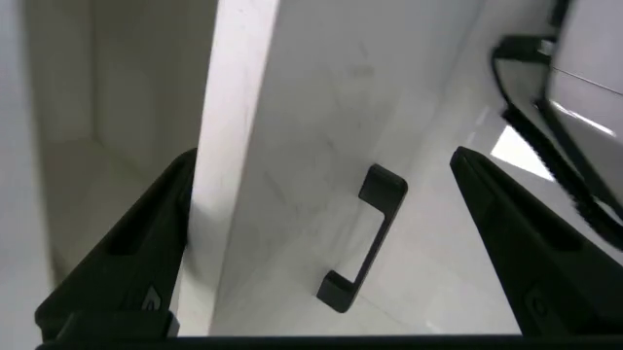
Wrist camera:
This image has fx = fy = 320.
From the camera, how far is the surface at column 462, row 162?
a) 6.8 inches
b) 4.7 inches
b) 4.7 inches
